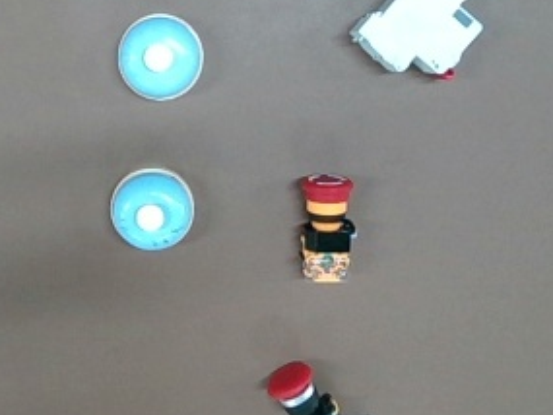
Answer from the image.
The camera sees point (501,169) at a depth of 0.600 metres.
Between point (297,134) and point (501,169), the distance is 0.157 metres.
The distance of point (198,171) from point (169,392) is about 0.182 metres.
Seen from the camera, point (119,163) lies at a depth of 0.569 metres.
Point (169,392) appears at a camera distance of 0.610 metres.
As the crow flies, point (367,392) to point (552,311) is 0.156 metres.
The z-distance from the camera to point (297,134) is 0.578 metres.
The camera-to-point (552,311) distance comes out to 0.627 metres.
